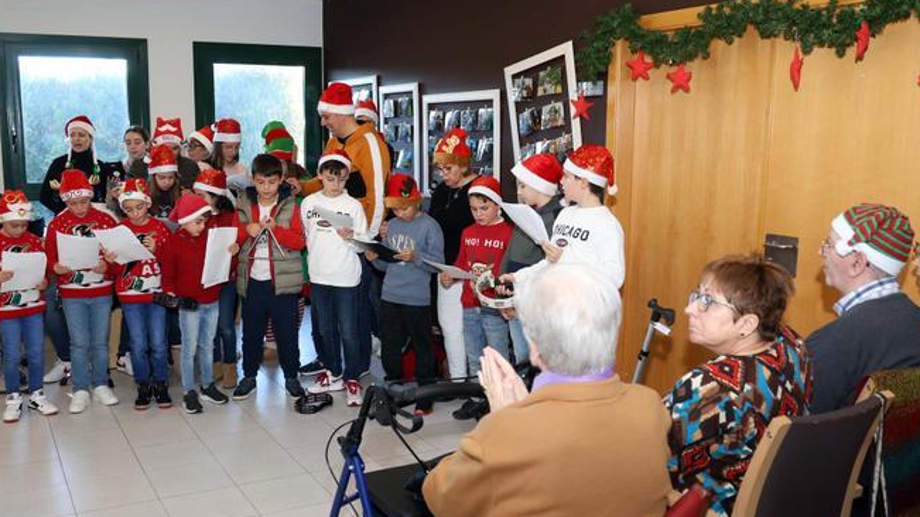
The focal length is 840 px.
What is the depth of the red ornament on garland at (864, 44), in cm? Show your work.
Edge pixels: (864, 22), (862, 60)
Physical span: about 16.6 cm
Apparent span = sqrt((864 - 862)^2 + (60 - 22)^2) = 38 px
Depth = focal length * physical span / apparent span = 840 * 16.6 / 38 = 366.9 cm
